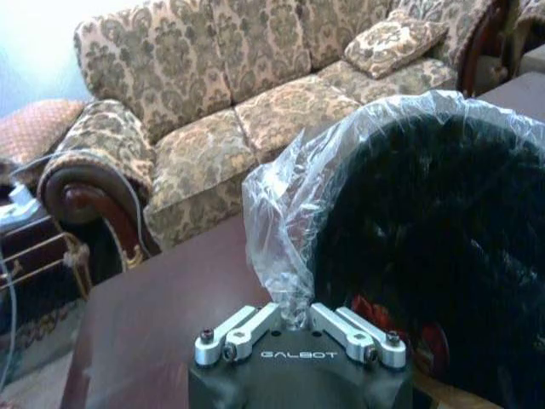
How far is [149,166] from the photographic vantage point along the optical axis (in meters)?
1.402

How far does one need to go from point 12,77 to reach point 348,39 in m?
2.091

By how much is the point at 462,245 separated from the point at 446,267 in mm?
26

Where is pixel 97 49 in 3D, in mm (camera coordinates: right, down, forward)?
(-968, -635, 1484)

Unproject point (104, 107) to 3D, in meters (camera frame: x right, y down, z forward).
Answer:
(-0.928, -0.399, 1.480)

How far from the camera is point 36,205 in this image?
49.11 inches

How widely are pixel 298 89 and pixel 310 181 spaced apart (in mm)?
1500

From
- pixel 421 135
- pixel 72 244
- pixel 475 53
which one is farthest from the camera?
pixel 475 53

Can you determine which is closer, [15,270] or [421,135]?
[421,135]

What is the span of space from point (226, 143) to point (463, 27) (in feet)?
4.241

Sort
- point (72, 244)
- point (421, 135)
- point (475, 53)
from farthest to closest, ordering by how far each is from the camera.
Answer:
point (475, 53)
point (72, 244)
point (421, 135)

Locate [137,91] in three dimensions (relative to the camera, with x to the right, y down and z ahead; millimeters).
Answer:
(-797, -494, 1578)

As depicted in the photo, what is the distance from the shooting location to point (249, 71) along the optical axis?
171.5 centimetres

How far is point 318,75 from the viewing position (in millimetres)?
1792

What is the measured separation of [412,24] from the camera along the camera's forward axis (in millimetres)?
1558

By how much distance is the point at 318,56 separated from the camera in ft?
5.908

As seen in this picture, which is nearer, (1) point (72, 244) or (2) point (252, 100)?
(1) point (72, 244)

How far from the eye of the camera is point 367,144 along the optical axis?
241 millimetres

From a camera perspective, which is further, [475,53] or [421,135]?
[475,53]

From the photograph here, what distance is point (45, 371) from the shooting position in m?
1.354

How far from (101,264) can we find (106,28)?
0.946 metres

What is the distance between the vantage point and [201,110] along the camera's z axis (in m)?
1.685

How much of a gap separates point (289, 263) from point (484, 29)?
5.816 ft
